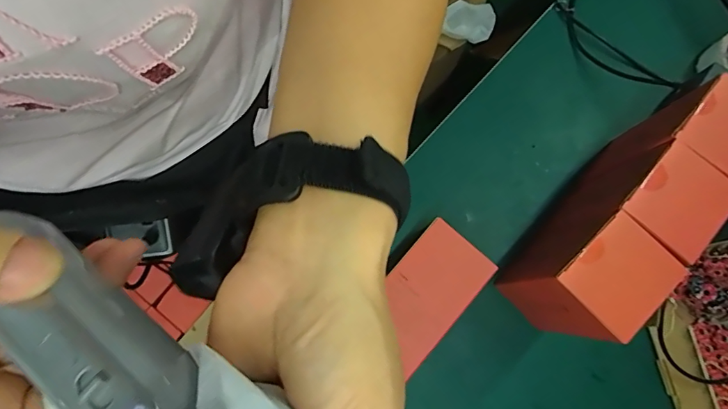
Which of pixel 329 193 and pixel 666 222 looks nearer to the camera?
pixel 329 193

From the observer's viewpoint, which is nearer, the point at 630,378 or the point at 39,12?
the point at 39,12

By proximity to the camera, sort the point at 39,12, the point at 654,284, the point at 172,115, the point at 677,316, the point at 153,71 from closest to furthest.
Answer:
the point at 39,12 → the point at 153,71 → the point at 172,115 → the point at 654,284 → the point at 677,316

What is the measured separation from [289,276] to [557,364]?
49.1 cm

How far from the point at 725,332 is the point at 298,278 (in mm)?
574

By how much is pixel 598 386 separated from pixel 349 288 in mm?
500

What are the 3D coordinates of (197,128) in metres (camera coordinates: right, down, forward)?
(-0.120, -0.055, 0.329)

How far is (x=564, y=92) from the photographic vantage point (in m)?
0.625

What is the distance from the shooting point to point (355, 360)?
14.0cm

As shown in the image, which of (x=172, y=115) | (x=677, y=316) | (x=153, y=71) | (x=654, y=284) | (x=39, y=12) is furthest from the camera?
(x=677, y=316)

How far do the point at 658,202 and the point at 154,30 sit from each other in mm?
397

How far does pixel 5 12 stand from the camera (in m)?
0.144

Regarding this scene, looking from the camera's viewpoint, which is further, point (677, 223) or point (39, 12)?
point (677, 223)

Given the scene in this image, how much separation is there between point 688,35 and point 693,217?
0.375m

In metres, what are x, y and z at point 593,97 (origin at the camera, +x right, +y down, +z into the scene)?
(0.306, -0.143, 0.606)

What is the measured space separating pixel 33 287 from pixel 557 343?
0.548 m

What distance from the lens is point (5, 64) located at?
0.159m

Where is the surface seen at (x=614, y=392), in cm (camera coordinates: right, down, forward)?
(28.8, 21.6, 52.2)

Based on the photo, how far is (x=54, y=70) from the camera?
0.168 metres

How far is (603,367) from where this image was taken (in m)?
0.532

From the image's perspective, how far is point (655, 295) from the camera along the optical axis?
37.0 centimetres

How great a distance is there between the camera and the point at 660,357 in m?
0.525

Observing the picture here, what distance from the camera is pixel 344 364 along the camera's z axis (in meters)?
0.140
